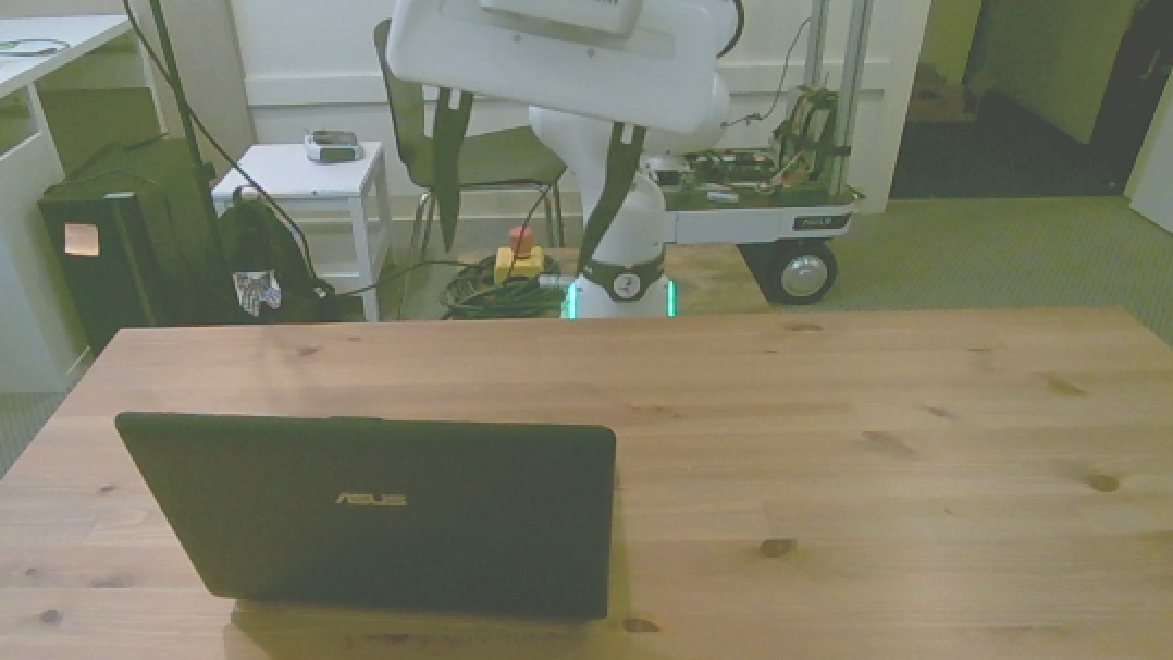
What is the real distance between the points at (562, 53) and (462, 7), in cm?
6.4
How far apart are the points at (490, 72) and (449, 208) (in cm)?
8.3
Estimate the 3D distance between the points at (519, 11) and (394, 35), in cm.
7.3
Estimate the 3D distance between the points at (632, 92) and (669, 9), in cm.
4.8
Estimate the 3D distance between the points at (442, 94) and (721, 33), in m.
0.17
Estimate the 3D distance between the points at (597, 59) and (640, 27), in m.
0.03
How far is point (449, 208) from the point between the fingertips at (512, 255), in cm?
5.1
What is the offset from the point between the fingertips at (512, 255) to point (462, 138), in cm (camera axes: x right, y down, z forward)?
-3.1, -6.7, -2.7
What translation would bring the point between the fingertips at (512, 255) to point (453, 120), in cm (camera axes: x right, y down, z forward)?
-3.6, -7.7, -3.0
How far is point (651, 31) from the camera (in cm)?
49.1
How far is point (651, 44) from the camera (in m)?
0.49
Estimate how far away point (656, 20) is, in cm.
48.7
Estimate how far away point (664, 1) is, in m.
0.48
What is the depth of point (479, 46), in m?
0.50
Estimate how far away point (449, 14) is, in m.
0.49
